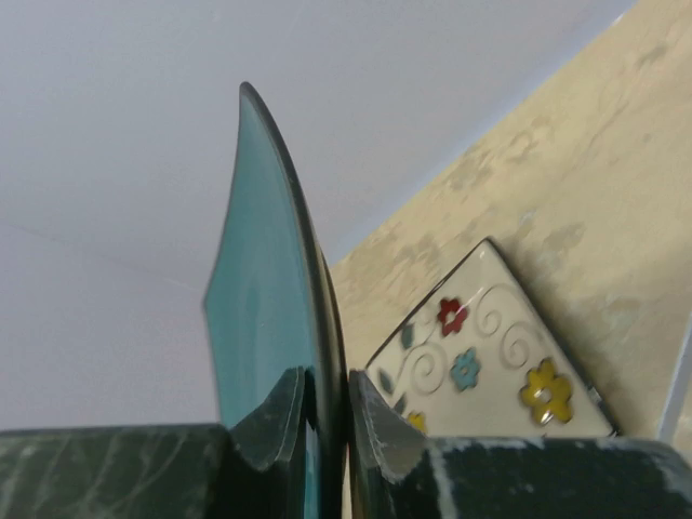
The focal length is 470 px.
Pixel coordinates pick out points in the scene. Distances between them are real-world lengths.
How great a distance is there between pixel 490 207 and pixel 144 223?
50.1 centimetres

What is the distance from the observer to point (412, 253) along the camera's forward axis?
1.876 ft

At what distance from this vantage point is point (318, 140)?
566 millimetres

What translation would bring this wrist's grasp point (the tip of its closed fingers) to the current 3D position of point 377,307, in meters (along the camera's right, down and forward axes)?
(0.045, 0.023, 0.444)

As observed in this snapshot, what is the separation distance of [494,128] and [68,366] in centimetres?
66.2

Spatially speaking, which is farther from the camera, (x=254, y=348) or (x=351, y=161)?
(x=351, y=161)

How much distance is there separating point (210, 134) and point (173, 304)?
36.4cm

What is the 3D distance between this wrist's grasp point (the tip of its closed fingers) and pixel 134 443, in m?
0.116

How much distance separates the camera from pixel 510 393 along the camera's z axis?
372 millimetres

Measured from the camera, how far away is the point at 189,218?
2.266 feet

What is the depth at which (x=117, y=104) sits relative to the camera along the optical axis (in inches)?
20.85

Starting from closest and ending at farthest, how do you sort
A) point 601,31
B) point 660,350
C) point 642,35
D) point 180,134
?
point 660,350 < point 642,35 < point 601,31 < point 180,134

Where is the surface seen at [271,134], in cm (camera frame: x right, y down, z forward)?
(-2.4, -4.1, 15.2)

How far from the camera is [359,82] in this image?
1.652 ft

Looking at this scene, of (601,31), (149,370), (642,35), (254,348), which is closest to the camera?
(254,348)

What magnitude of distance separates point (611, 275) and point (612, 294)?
15 millimetres

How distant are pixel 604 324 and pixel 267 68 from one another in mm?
396

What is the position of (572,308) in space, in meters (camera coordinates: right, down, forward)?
(0.174, 0.038, 0.363)

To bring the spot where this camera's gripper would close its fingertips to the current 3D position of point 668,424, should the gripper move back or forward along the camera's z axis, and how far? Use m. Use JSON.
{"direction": "forward", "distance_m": 0.135}

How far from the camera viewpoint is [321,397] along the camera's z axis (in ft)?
0.367

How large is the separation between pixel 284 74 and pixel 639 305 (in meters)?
0.392

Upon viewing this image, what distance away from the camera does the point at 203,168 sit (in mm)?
609

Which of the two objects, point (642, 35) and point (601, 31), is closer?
point (642, 35)

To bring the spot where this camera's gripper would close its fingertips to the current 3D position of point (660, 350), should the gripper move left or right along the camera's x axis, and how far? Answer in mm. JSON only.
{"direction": "right", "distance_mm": 206}

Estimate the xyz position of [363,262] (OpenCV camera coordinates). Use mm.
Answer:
(25, 4, 664)

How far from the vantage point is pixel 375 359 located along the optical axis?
53.6 cm
